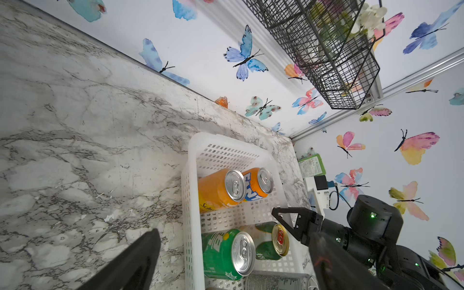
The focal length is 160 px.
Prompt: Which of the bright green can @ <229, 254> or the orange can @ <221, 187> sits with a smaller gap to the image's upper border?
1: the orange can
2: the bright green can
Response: 1

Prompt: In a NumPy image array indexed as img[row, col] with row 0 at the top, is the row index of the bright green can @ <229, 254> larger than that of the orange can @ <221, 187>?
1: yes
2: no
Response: 1

